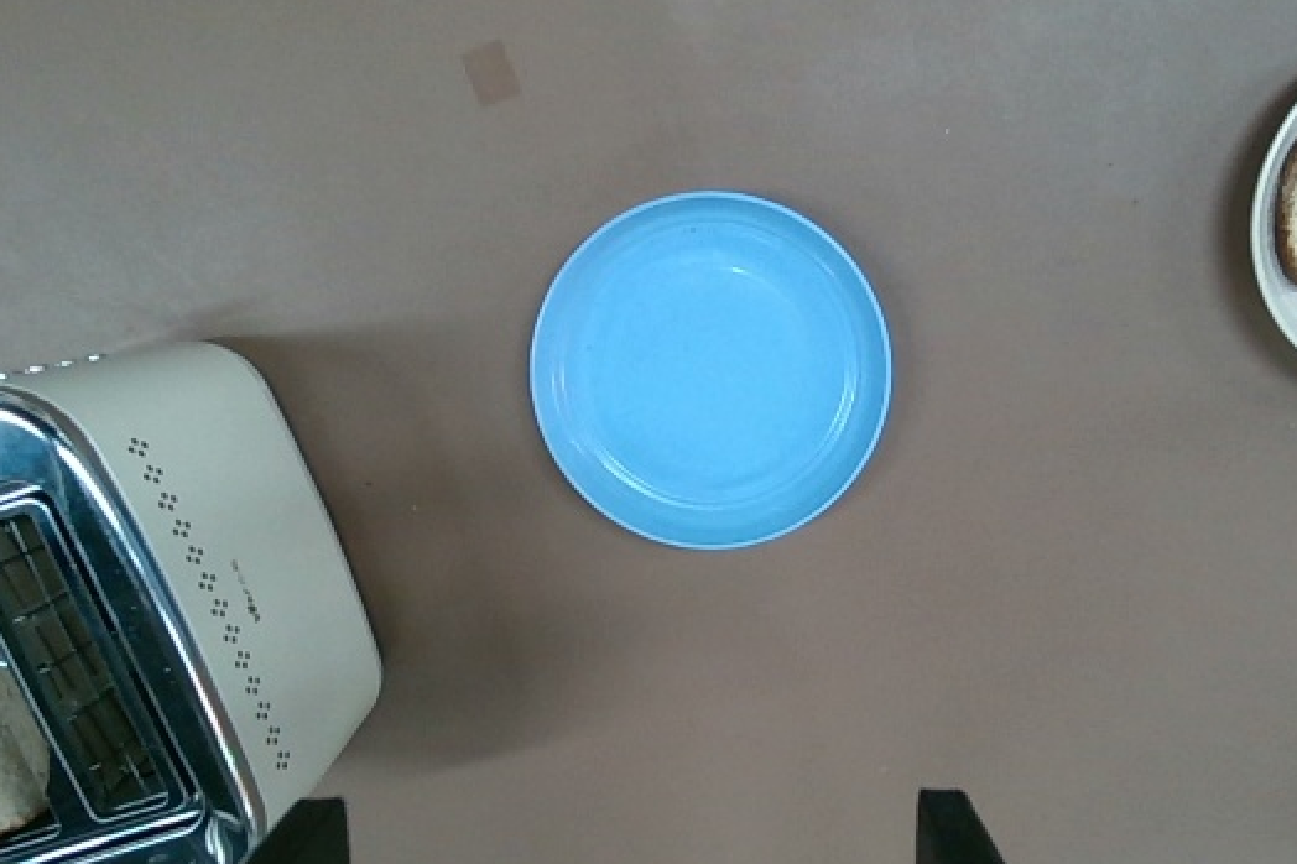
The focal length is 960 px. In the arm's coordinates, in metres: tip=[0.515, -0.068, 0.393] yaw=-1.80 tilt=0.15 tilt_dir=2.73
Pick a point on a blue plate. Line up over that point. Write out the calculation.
Blue plate: at (711, 347)
Spot straight below the gripper: (702, 396)
Error right in the image: about 0.006 m
Error up in the image: about 0.028 m
Image right, in the arm's axes = (cos(yaw), sin(yaw)) = (cos(-1.80), sin(-1.80)) = (-0.227, -0.974)
Image up, in the arm's axes = (-sin(yaw), cos(yaw)) = (0.974, -0.227)
Move = error right * image right + error up * image up = 0.006 * (-0.227, -0.974) + 0.028 * (0.974, -0.227) = (0.026, -0.012) m
Target = tip + move = (0.515, -0.068) + (0.026, -0.012) = (0.541, -0.080) m
Length of the move = sqrt(0.026^2 + (-0.012)^2) = 0.029 m
Lined up before the move (within 0.02 m)? 0.029 >= 0.02, so no
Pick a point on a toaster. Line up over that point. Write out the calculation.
Toaster: at (117, 521)
Spot straight below the gripper: (702, 396)
Error right in the image: about -0.235 m
Error up in the image: about -0.016 m
Image right, in the arm's axes = (cos(yaw), sin(yaw)) = (cos(-1.80), sin(-1.80)) = (-0.227, -0.974)
Image up, in the arm's axes = (-sin(yaw), cos(yaw)) = (0.974, -0.227)
Move = error right * image right + error up * image up = -0.235 * (-0.227, -0.974) + (-0.016) * (0.974, -0.227) = (0.038, 0.233) m
Target = tip + move = (0.515, -0.068) + (0.038, 0.233) = (0.553, 0.165) m
Length of the move = sqrt(0.038^2 + 0.233^2) = 0.236 m
Lined up before the move (within 0.02 m)? 0.236 >= 0.02, so no
